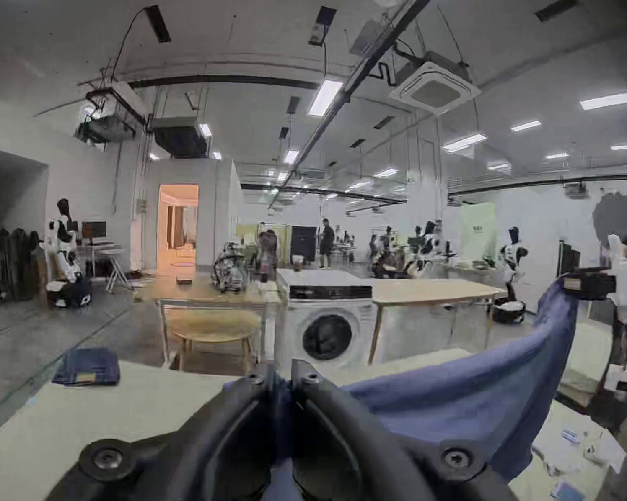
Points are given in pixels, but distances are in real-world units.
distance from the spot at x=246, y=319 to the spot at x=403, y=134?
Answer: 7.22 m.
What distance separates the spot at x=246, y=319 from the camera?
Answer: 1.81 m.
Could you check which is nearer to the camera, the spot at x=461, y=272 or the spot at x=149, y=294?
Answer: The spot at x=149, y=294.
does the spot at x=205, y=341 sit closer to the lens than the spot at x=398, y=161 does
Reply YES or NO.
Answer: YES.
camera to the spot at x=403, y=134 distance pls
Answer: 6.63 m.
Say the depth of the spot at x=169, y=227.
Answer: 5.67 m.
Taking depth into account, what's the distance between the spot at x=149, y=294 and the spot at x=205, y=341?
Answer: 0.48 m.
